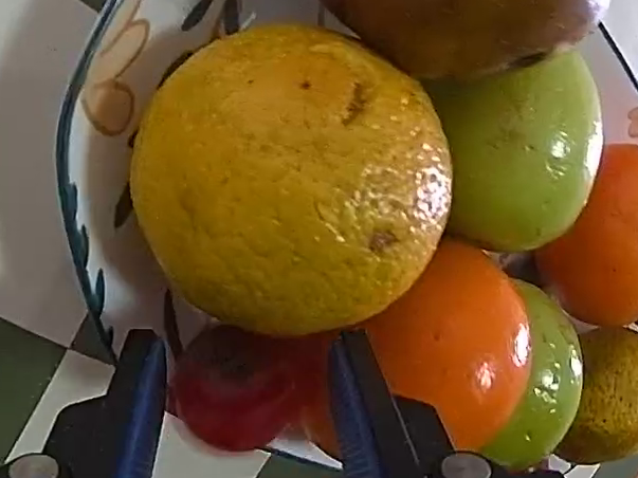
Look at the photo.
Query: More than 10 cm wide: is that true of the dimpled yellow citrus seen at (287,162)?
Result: no
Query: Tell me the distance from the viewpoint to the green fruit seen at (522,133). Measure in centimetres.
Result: 14.6 cm
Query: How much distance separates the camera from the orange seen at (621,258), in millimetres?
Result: 185 mm
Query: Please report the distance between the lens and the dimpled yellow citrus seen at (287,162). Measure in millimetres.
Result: 107 mm
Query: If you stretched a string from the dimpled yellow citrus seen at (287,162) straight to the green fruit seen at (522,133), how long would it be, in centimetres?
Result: 7.1 cm
